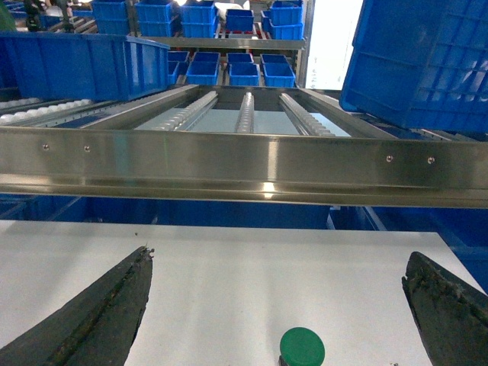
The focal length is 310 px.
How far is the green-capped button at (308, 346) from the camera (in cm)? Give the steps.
Real size ≈ 3.9 cm
Edge pixels: (280, 346), (324, 346)
Size in pixels = 324 - 280 = 44 px
Distance = focal length × real size / size in pixels = 310 × 3.9 / 44 = 27.5 cm
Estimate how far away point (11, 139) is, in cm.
40.5
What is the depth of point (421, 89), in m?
0.45
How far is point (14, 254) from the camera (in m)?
0.45
